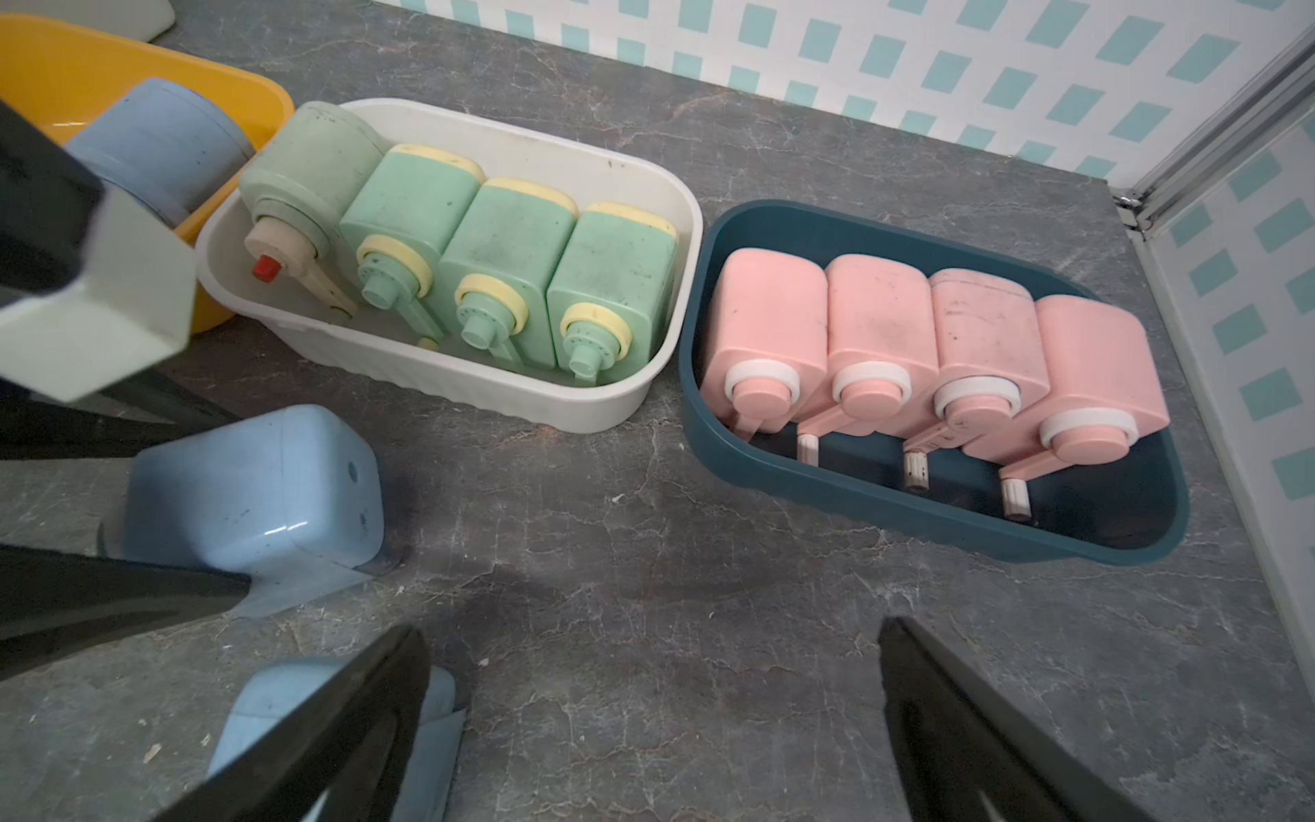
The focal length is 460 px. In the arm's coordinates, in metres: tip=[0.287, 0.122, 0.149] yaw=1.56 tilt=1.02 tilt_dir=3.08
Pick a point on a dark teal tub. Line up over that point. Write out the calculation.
Dark teal tub: at (1111, 512)
Where the gripper would land: (622, 684)
Gap right in the image ≈ 0.246 m
Gap up in the image ≈ 0.074 m
Image right, in the arm's axes = (cos(yaw), sin(yaw)) = (cos(1.56), sin(1.56)) = (0.011, 1.000)
Image up, in the arm's axes = (-sin(yaw), cos(yaw)) = (-1.000, 0.011)
Move = gap right × image right + gap up × image up = 0.246 × (0.011, 1.000) + 0.074 × (-1.000, 0.011) = (-0.071, 0.247) m
Goal = tip + move = (0.287, 0.122) + (-0.071, 0.247) = (0.216, 0.369) m
Length of the move = √((-0.071)² + 0.247²) = 0.257 m
Lined up to begin with (within 0.02 m)? 0.257 ≥ 0.02, so no
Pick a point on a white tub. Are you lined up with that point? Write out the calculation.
White tub: at (367, 346)
Where the gripper would land: (622, 684)
Gap right in the image ≈ -0.126 m
Gap up in the image ≈ 0.123 m
Image right, in the arm's axes = (cos(yaw), sin(yaw)) = (cos(1.56), sin(1.56)) = (0.011, 1.000)
Image up, in the arm's axes = (-sin(yaw), cos(yaw)) = (-1.000, 0.011)
Move = gap right × image right + gap up × image up = -0.126 × (0.011, 1.000) + 0.123 × (-1.000, 0.011) = (-0.124, -0.125) m
Goal = tip + move = (0.287, 0.122) + (-0.124, -0.125) = (0.163, -0.003) m
Length of the move = √((-0.124)² + (-0.125)²) = 0.176 m
Lined up (within 0.02 m)? 0.176 ≥ 0.02, so no
